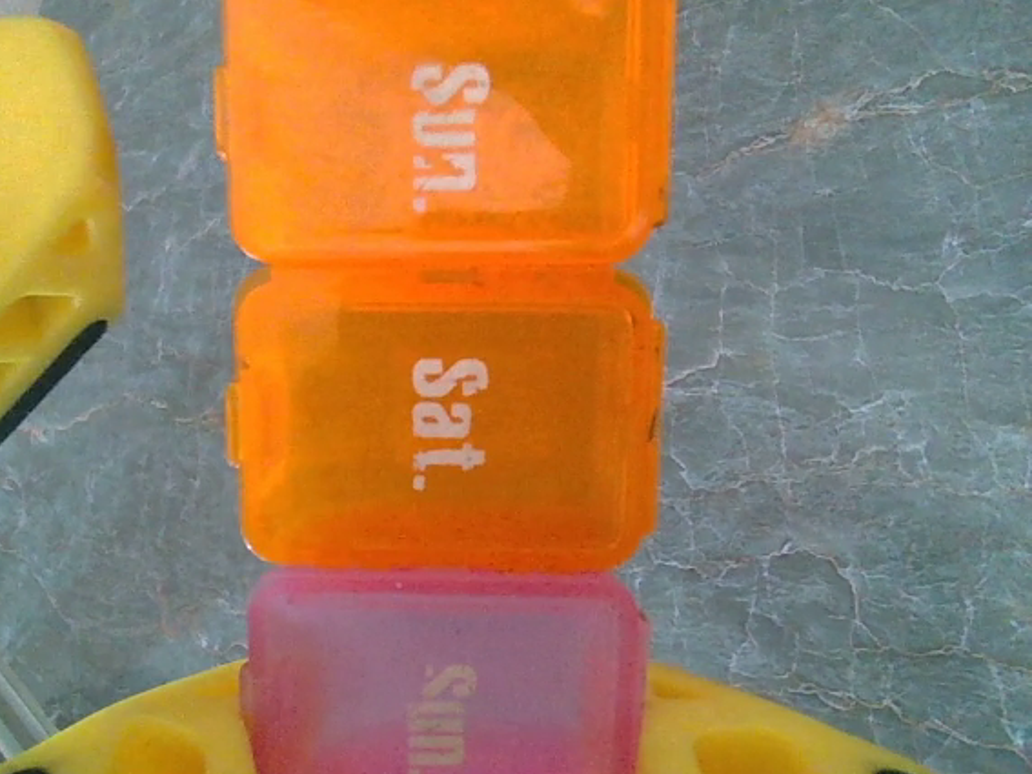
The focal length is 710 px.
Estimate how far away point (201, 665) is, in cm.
31.5
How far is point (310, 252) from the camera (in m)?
0.065
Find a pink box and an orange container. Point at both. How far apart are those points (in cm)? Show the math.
Pink box: at (423, 698), depth ≈ 6.8 cm
Orange container: at (468, 128), depth ≈ 6.3 cm
Offset across the image ≈ 5.3 cm
Depth offset = 6.8 - 6.3 = 0.5 cm
Straight-line distance = sqrt(offset across the image^2 + depth offset^2) = sqrt(5.3^2 + 0.5^2) = 5.3 cm
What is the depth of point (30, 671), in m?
0.387
